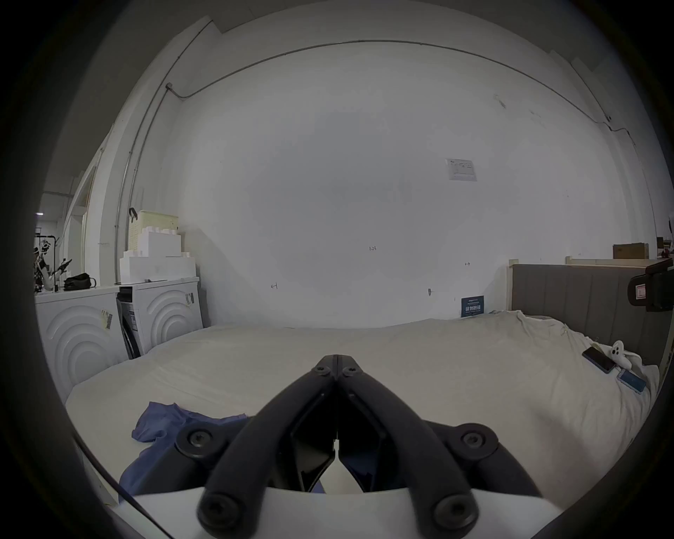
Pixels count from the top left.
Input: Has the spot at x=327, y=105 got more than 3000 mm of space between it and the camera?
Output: No.
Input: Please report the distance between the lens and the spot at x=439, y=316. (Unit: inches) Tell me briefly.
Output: From where the picture was taken, the spot at x=439, y=316 is about 43.9 in away.
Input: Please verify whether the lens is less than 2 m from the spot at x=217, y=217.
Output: Yes.
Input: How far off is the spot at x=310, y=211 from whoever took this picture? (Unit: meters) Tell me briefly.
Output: Along the camera's viewing axis, the spot at x=310, y=211 is 1.212 m out.
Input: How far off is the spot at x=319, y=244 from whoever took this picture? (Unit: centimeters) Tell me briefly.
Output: From where the picture was taken, the spot at x=319, y=244 is about 121.0 cm away.
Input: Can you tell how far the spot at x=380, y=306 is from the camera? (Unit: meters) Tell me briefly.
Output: From where the picture was taken, the spot at x=380, y=306 is about 1.165 m away.
